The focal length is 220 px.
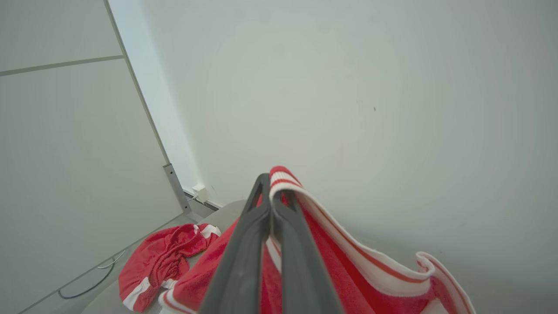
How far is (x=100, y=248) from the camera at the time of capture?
89.2 cm

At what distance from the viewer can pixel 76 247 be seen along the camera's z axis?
0.809m

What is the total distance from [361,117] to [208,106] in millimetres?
668

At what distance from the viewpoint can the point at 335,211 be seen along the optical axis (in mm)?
665

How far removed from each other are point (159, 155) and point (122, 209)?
0.973 feet

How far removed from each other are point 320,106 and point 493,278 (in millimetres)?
554

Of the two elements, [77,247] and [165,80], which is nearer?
[77,247]

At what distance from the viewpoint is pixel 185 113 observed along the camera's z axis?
1086 mm

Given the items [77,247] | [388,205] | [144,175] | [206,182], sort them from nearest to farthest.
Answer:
[388,205] < [77,247] < [144,175] < [206,182]

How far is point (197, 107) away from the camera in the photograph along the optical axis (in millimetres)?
982

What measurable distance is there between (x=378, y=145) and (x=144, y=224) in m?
1.067

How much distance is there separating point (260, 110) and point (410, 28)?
1.512 feet

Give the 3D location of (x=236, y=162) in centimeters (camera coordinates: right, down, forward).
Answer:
(-19.2, -4.7, 94.3)

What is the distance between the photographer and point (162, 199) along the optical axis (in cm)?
106.8

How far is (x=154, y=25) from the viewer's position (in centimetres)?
87.8

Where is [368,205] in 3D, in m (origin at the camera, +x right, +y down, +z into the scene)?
(0.241, 0.086, 0.578)

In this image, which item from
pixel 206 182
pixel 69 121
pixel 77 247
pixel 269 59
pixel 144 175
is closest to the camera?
pixel 269 59

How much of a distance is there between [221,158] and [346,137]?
64.5 centimetres

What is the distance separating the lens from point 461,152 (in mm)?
397

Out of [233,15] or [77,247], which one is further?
[77,247]

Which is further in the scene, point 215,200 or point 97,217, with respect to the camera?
point 215,200

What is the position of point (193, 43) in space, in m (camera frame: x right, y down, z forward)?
(-0.335, -0.504, 0.818)

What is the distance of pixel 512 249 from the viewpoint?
0.393 metres
